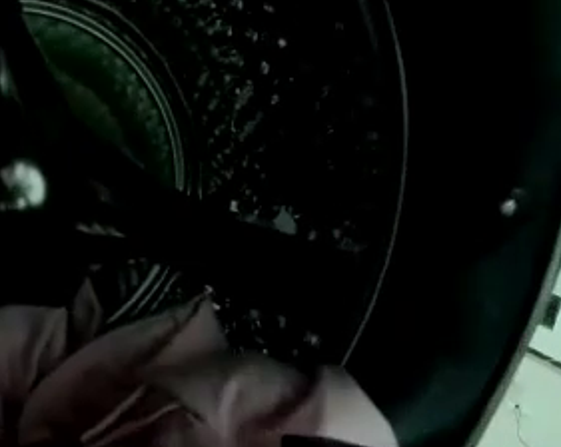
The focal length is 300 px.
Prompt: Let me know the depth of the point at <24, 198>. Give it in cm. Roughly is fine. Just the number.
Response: 32

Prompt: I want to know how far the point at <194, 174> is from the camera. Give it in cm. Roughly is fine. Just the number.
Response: 47

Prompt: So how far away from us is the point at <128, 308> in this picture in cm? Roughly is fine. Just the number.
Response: 42

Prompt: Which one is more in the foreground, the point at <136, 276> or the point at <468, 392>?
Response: point at <468, 392>

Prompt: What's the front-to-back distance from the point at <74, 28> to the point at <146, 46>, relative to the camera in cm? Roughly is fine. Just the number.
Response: 6

